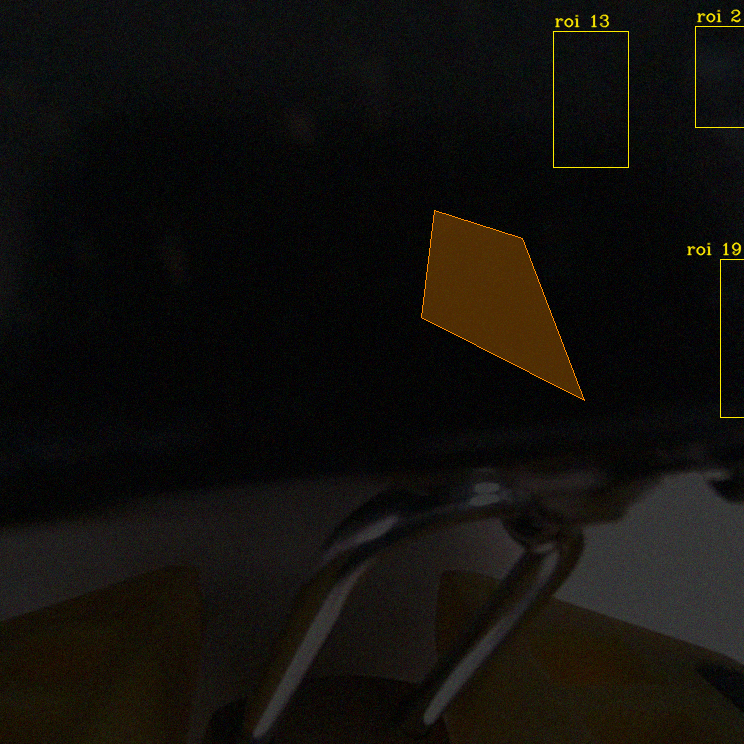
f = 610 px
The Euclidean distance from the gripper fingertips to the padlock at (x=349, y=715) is 2.3 centimeters.
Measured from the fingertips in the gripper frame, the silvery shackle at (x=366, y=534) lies 0.4 centimeters right, 3.6 centimeters up and 2.7 centimeters back.
